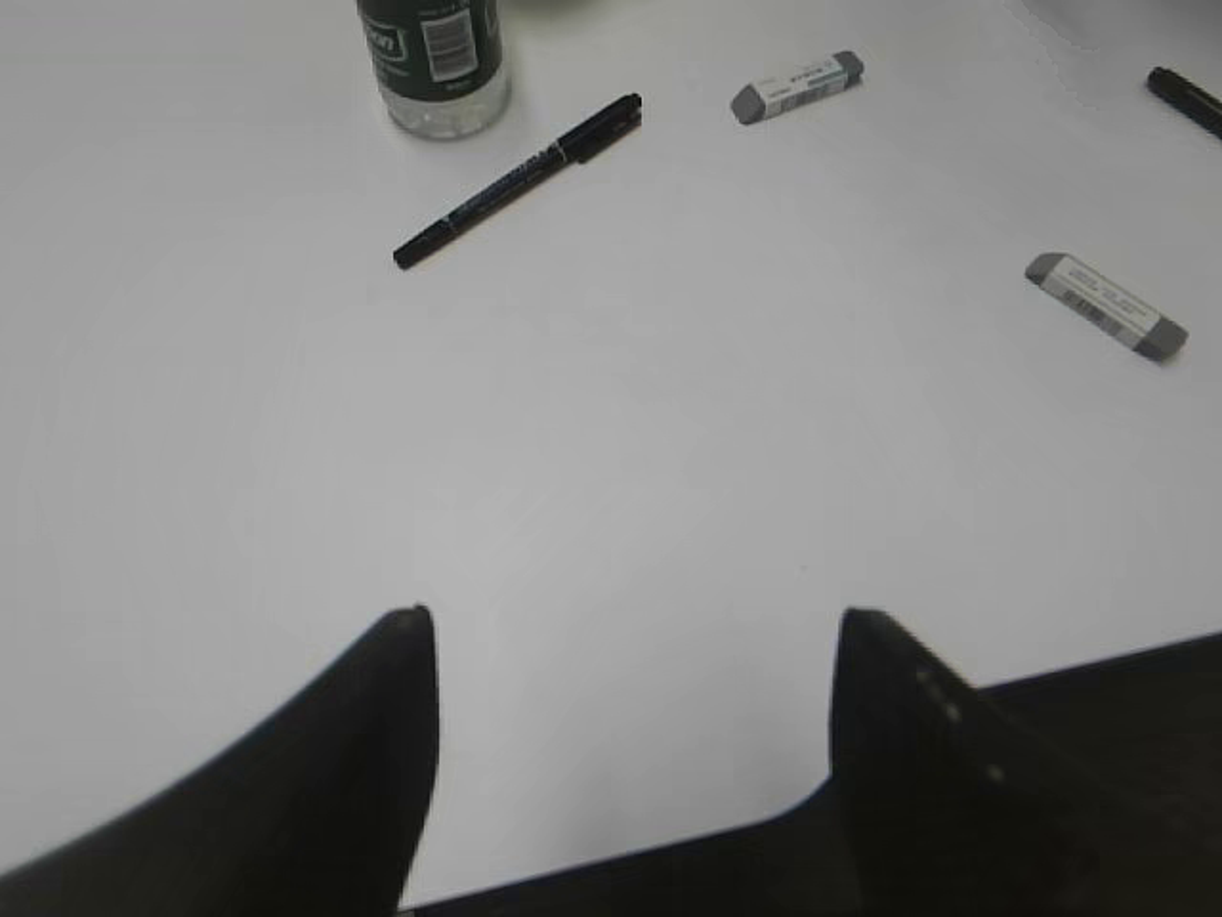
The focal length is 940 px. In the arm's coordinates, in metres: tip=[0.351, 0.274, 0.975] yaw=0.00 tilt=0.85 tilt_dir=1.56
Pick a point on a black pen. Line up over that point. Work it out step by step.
Black pen: at (617, 119)
Going straight down, the gripper lands at: (613, 820)
Gap right in the image ≈ -0.002 m
Gap up in the image ≈ 0.303 m
Image right, in the arm's axes = (cos(yaw), sin(yaw)) = (cos(0.00), sin(0.00)) = (1.000, 0.000)
Image up, in the arm's axes = (-sin(yaw), cos(yaw)) = (0.000, 1.000)
Move = gap right · image right + gap up · image up = -0.002 · (1.000, 0.000) + 0.303 · (0.000, 1.000) = (-0.002, 0.303) m
Target = tip + move = (0.351, 0.274) + (-0.002, 0.303) = (0.349, 0.577) m
Distance to move = √((-0.002)² + 0.303²) = 0.303 m
Lined up before moving (within 0.02 m)? 0.303 ≥ 0.02, so no
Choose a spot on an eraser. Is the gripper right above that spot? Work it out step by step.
Eraser: at (1104, 304)
Going straight down, the gripper lands at: (613, 820)
Gap right in the image ≈ 0.201 m
Gap up in the image ≈ 0.199 m
Image right, in the arm's axes = (cos(yaw), sin(yaw)) = (cos(0.00), sin(0.00)) = (1.000, 0.000)
Image up, in the arm's axes = (-sin(yaw), cos(yaw)) = (0.000, 1.000)
Move = gap right · image right + gap up · image up = 0.201 · (1.000, 0.000) + 0.199 · (0.000, 1.000) = (0.201, 0.199) m
Target = tip + move = (0.351, 0.274) + (0.201, 0.199) = (0.552, 0.473) m
Distance to move = √(0.201² + 0.199²) = 0.283 m
Lined up (within 0.02 m)? 0.283 ≥ 0.02, so no
